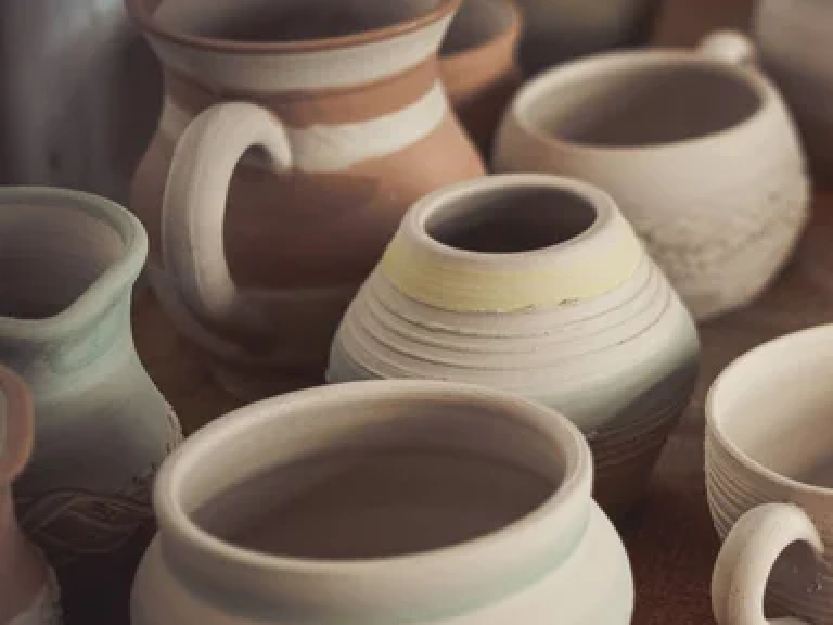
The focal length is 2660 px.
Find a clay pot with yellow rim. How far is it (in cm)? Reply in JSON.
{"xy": [532, 317], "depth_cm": 83.3}
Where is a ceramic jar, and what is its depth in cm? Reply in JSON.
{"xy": [385, 584], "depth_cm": 69.1}
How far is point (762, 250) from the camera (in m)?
1.037
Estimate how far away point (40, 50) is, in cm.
98.2
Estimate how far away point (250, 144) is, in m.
0.897
